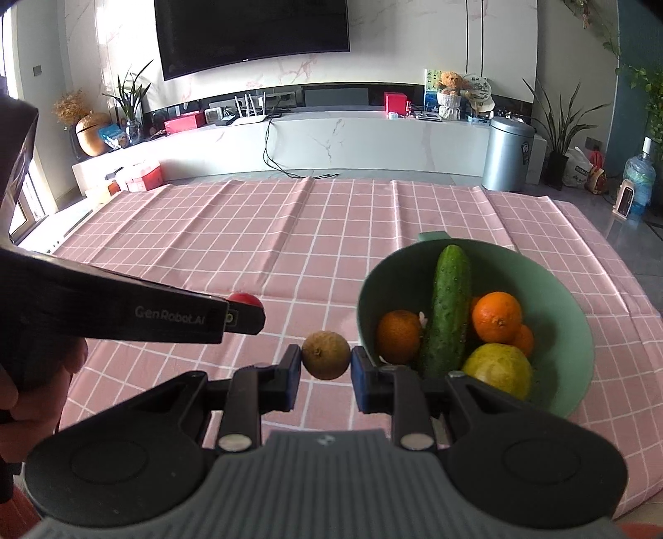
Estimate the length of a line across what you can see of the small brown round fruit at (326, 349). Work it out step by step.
Real span: about 2.3 cm
Opposite edges: (326, 331), (326, 380)
Span in pixels = 380 - 331 = 49 px
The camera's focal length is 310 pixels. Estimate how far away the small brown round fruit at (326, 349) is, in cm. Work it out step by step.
Depth = focal length * real span / span in pixels = 310 * 2.3 / 49 = 14.6 cm
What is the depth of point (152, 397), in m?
0.070
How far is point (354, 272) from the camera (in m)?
0.375
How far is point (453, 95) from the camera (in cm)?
143.4
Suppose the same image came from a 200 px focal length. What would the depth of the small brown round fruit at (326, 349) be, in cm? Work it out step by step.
Depth = focal length * real span / span in pixels = 200 * 2.3 / 49 = 9.4 cm
